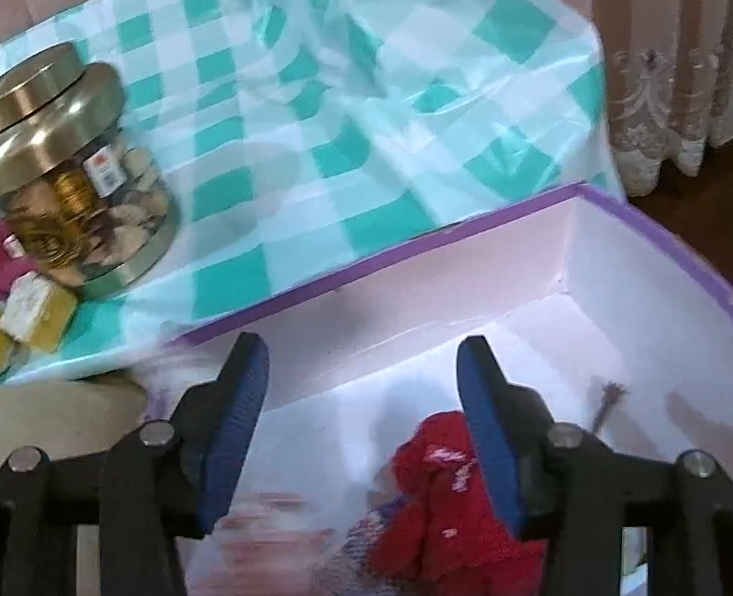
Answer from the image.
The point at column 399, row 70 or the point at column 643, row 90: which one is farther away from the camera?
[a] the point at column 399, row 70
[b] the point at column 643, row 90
b
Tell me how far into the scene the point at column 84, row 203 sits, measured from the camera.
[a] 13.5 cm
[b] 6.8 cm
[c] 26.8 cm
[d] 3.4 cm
c
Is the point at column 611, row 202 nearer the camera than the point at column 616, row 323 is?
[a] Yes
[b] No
a
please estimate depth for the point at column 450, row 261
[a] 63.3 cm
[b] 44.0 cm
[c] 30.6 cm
c
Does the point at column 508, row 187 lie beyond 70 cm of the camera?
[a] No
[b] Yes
a
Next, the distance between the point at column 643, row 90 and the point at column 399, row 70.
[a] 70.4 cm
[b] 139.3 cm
a
